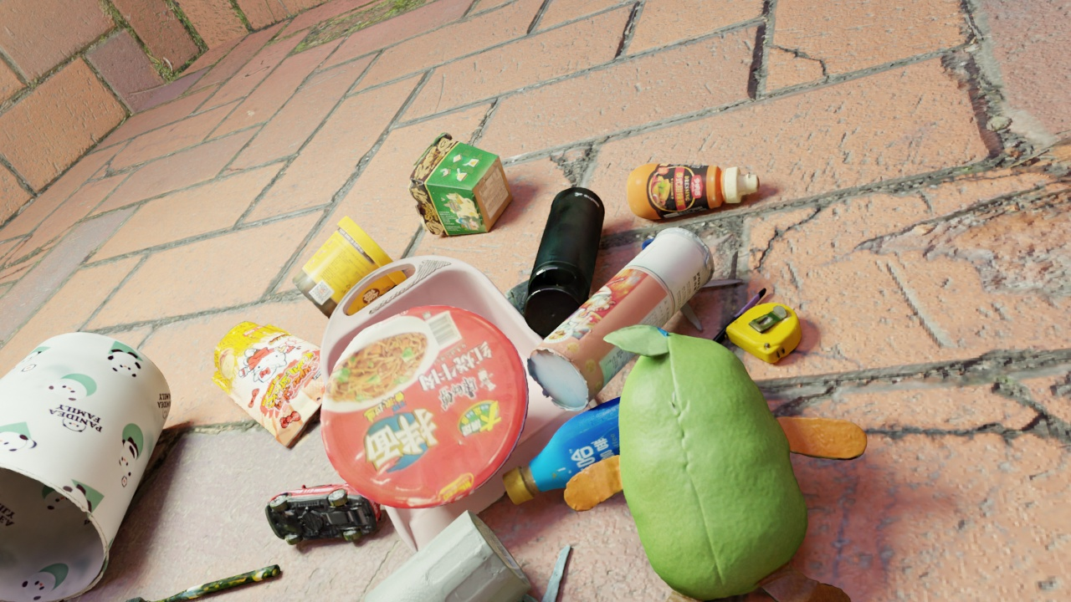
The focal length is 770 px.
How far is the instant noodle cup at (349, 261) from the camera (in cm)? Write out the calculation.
Edge pixels: (377, 243), (315, 306)
Real size across the view ~ 11.9 cm
Size in pixels = sqrt((377 - 315)**2 + (306 - 243)**2) = 88 px
Distance from the camera = focal length * real size / size in pixels = 770 * 11.9 / 88 = 104.1 cm
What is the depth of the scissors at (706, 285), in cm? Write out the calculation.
Edge pixels: (641, 245), (743, 282)
Real size across the view ~ 11.7 cm
Size in pixels = sqrt((743 - 641)**2 + (282 - 245)**2) = 109 px
Distance from the camera = focal length * real size / size in pixels = 770 * 11.7 / 109 = 82.7 cm
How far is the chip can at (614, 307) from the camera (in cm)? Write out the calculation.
Edge pixels: (547, 397), (708, 247)
Real size across the view ~ 20.7 cm
Size in pixels = sqrt((708 - 547)**2 + (397 - 247)**2) = 220 px
Distance from the camera = focal length * real size / size in pixels = 770 * 20.7 / 220 = 72.5 cm
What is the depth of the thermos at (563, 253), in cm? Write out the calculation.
Edge pixels: (582, 187), (544, 337)
Real size across the view ~ 17.3 cm
Size in pixels = sqrt((582 - 544)**2 + (337 - 187)**2) = 155 px
Distance from the camera = focal length * real size / size in pixels = 770 * 17.3 / 155 = 85.9 cm
